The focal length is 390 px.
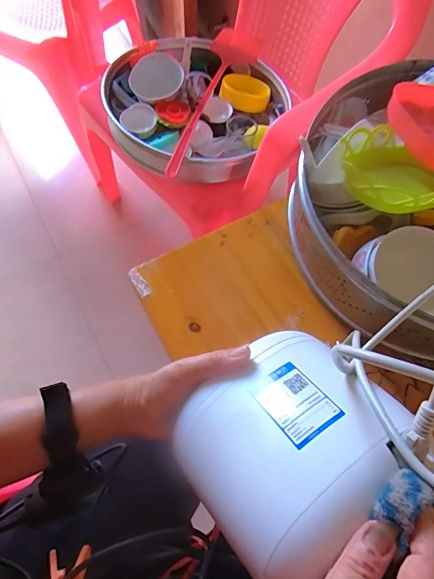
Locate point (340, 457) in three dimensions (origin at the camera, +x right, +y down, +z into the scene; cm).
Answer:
(8.4, 11.5, 27.0)

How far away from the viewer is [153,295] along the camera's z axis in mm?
515

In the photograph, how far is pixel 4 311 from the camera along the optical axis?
107.8 cm

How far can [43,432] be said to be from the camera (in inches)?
13.02

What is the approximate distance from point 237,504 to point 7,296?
3.329 feet

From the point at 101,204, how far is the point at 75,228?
0.11m

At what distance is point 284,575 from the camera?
10.04 inches

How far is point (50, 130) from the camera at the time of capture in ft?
4.93

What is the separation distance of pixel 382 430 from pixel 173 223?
0.92m

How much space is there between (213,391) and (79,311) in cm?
83.8

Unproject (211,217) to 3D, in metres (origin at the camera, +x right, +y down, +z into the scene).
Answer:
(-0.010, -0.132, 0.724)

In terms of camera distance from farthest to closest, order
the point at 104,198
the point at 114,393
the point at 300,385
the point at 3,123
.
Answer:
the point at 3,123 > the point at 104,198 > the point at 114,393 > the point at 300,385

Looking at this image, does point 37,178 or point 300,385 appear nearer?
point 300,385

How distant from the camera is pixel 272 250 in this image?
0.56m

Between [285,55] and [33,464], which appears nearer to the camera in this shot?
[33,464]

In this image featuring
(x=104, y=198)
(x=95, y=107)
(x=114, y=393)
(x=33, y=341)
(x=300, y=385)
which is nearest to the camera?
(x=300, y=385)

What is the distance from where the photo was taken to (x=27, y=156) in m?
1.53

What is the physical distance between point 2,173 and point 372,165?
1.20m

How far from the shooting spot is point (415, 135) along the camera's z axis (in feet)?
1.41

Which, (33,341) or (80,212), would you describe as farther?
(80,212)

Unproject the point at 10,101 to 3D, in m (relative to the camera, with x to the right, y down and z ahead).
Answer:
(-0.701, -0.638, 1.337)

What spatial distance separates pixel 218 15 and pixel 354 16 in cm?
83.8

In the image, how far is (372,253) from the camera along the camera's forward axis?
1.432 ft
